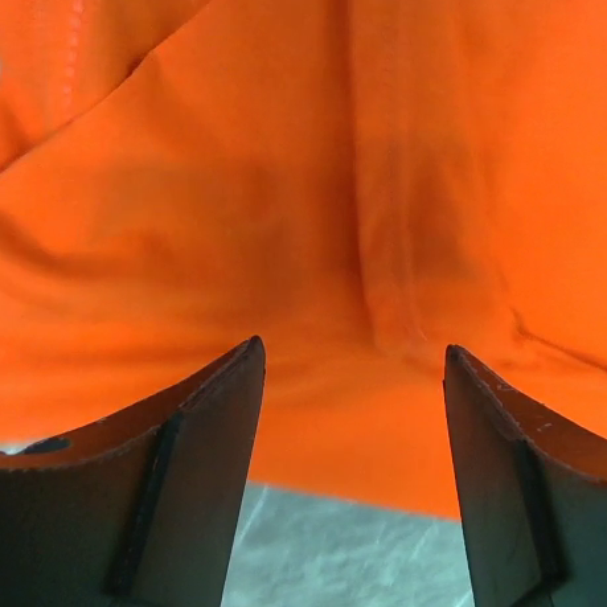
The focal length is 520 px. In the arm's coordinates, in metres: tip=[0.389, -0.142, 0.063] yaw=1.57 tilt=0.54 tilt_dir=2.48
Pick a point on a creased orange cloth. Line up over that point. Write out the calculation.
Creased orange cloth: at (363, 169)
Spot straight below the gripper: (315, 288)
Offset right in the picture: about 0.018 m
Offset up in the picture: about 0.042 m
Picture right, in the arm's axes = (cos(yaw), sin(yaw)) = (cos(1.57), sin(1.57)) = (0.001, 1.000)
Picture up, in the arm's axes = (-sin(yaw), cos(yaw)) = (-1.000, 0.001)
Move = offset right * picture right + offset up * picture up = 0.018 * (0.001, 1.000) + 0.042 * (-1.000, 0.001) = (-0.042, 0.018) m
Goal = tip + move = (0.389, -0.142) + (-0.042, 0.018) = (0.347, -0.124) m
Distance to move = sqrt((-0.042)^2 + 0.018^2) = 0.046 m
Lined up before moving (within 0.02 m)? 0.046 >= 0.02, so no
